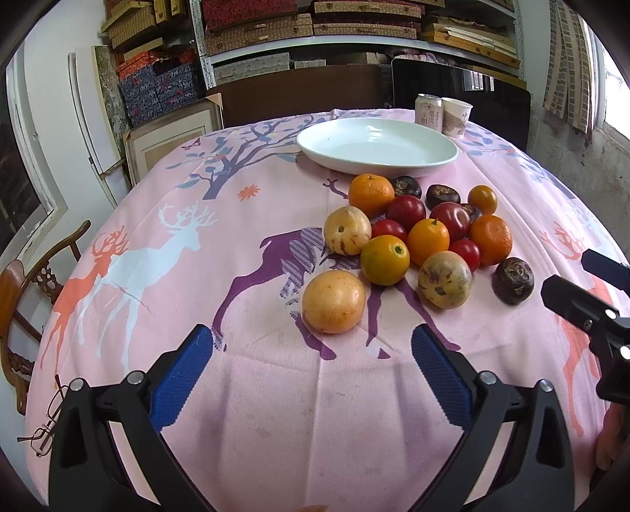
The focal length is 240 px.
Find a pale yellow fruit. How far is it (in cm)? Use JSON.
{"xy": [346, 228], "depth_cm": 19.2}
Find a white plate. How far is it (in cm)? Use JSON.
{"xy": [388, 148], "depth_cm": 36.7}
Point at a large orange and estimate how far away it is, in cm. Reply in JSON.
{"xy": [370, 192], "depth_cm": 21.6}
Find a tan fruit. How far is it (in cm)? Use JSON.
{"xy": [445, 278], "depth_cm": 14.2}
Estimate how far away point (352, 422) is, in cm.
11.4
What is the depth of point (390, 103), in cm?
101.5
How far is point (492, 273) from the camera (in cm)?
17.4
